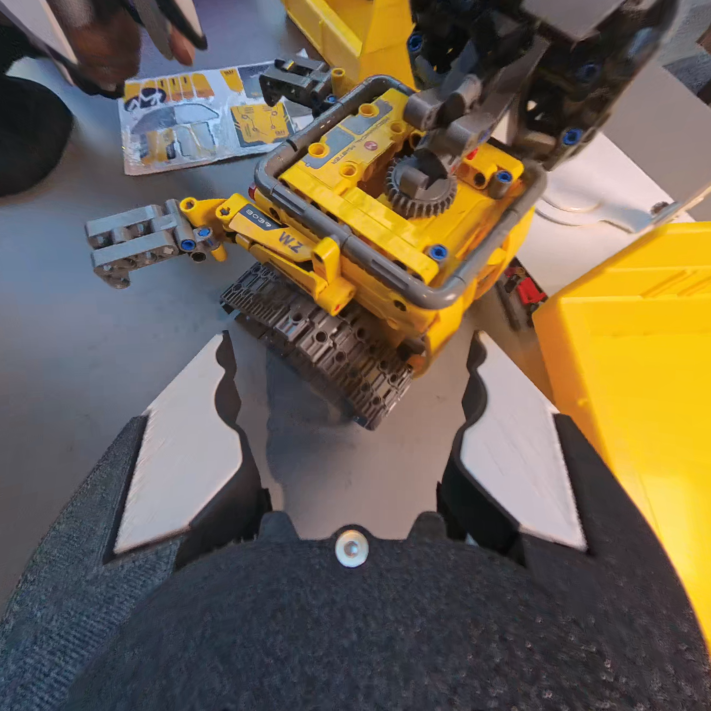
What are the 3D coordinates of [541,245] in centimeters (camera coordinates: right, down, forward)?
(15.5, -9.1, 24.8)

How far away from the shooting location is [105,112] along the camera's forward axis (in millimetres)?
279

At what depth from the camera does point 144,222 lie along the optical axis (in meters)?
0.126

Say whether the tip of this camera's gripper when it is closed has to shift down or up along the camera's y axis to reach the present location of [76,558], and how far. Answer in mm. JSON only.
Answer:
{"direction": "down", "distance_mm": 51}

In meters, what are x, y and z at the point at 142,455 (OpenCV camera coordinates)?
(-0.052, 0.024, 0.072)

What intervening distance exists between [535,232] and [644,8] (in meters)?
0.192

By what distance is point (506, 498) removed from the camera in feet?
0.209

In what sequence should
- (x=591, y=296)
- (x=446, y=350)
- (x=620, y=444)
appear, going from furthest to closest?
1. (x=446, y=350)
2. (x=591, y=296)
3. (x=620, y=444)

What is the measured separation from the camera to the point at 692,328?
0.220 m

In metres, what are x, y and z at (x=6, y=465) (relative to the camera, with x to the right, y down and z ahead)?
(-0.211, 0.067, 0.180)

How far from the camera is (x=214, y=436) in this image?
0.077m

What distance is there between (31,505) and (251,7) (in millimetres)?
519

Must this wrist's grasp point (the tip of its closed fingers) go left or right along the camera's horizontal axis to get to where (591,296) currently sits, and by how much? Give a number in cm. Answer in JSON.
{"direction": "right", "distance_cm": 13.9}

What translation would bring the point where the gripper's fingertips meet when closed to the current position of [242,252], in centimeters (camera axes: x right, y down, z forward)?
(-9.0, -6.7, 8.4)

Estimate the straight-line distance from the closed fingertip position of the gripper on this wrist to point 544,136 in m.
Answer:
0.106

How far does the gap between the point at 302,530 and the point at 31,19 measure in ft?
0.880

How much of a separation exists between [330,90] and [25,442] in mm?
270

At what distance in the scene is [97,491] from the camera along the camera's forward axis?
64mm

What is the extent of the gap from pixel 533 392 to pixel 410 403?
0.115 m

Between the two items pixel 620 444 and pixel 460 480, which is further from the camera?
pixel 620 444

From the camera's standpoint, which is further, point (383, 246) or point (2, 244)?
point (2, 244)

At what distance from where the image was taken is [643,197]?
267 millimetres

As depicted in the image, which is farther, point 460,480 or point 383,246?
point 383,246

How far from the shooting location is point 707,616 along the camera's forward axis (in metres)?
0.170

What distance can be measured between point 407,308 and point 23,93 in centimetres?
39.3

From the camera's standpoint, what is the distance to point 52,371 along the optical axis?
20.0 centimetres

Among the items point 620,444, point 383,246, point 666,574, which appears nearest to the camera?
point 666,574
